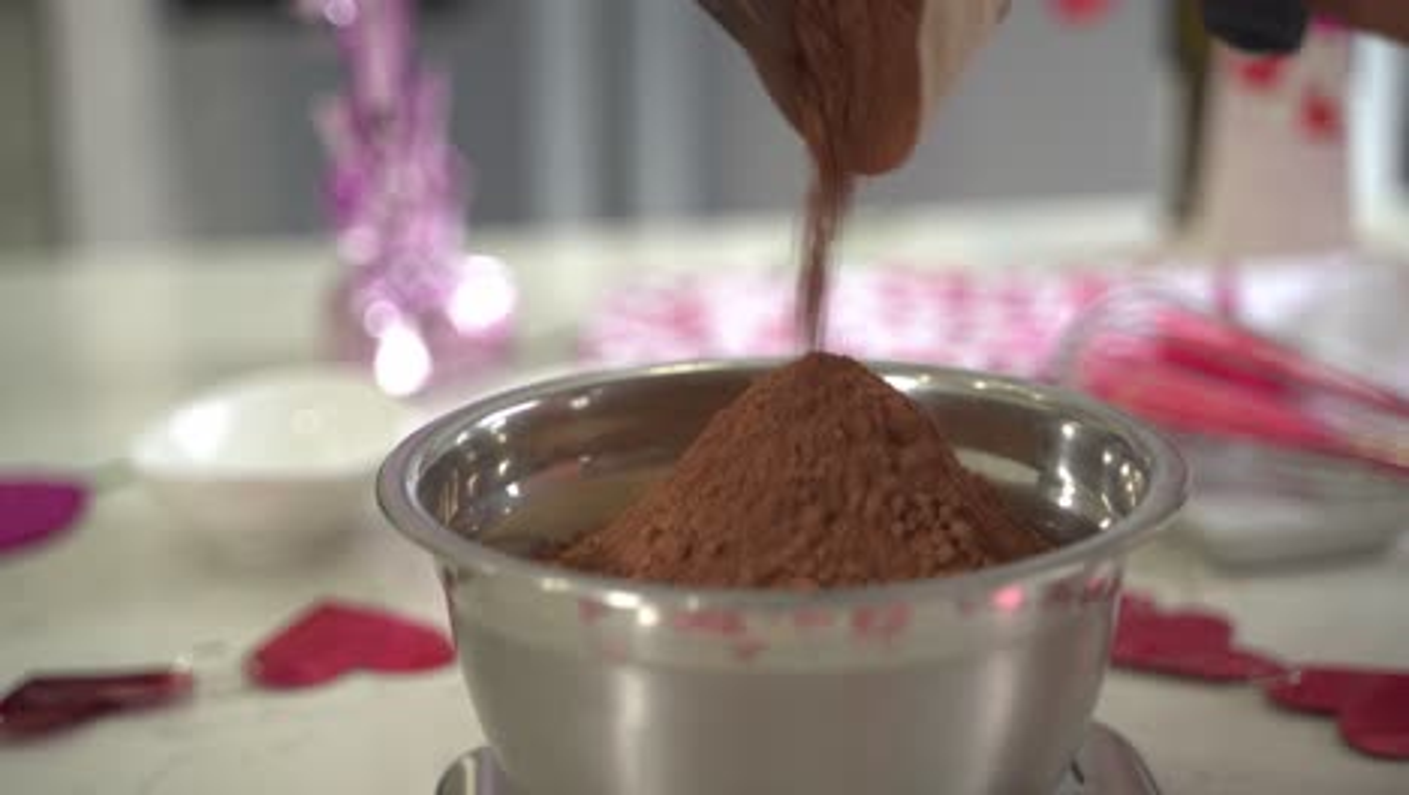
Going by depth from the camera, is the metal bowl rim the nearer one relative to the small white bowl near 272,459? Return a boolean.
True

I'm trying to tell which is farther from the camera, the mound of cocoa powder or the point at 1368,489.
The point at 1368,489.

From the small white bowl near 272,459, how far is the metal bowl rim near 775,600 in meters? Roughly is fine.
About 0.38 meters.

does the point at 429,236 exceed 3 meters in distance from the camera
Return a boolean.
False

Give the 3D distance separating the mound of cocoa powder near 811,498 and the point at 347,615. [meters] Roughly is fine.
About 0.23 meters.

